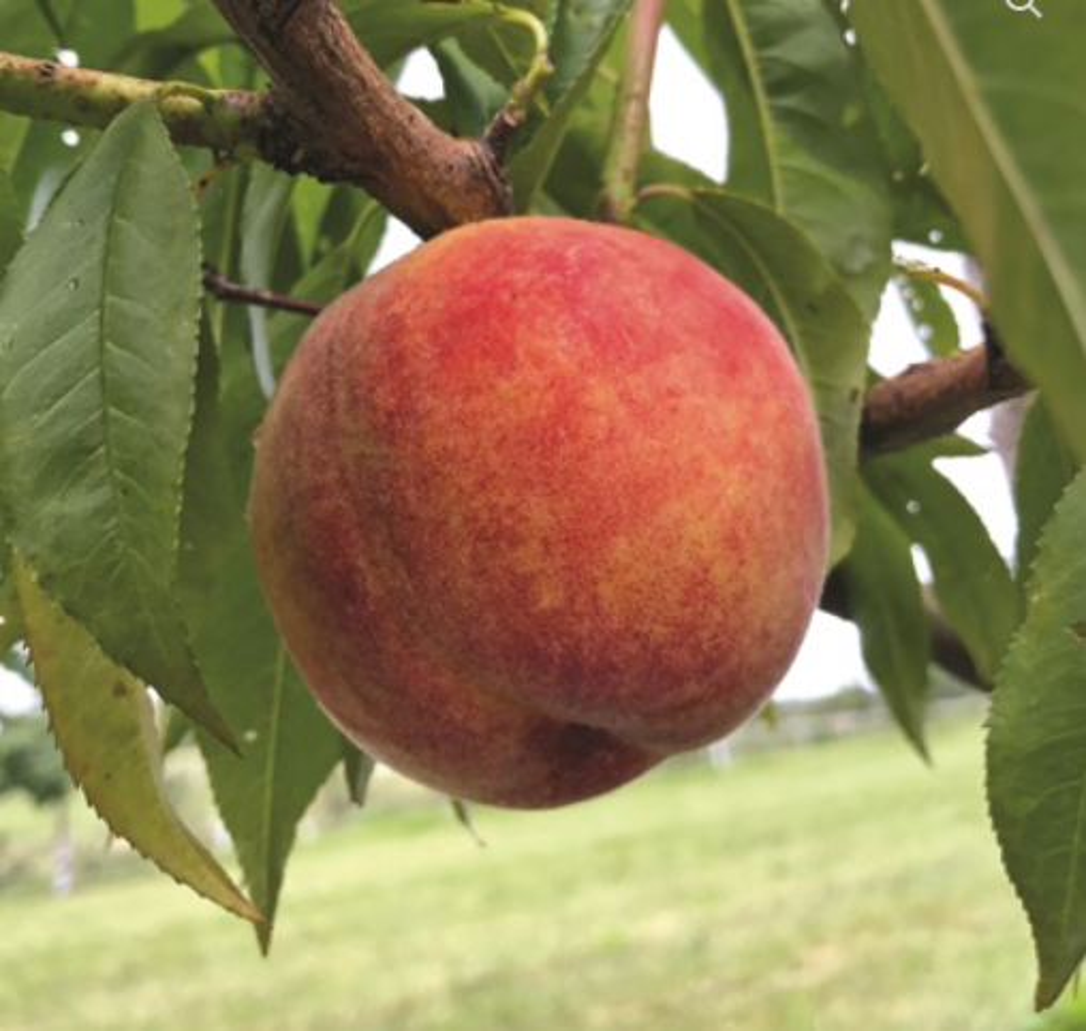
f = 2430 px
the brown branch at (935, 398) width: 0.5 in.
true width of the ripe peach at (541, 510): 3.0 in.
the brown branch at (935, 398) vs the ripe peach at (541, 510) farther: The brown branch.
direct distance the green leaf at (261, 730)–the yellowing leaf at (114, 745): 3.2 in.
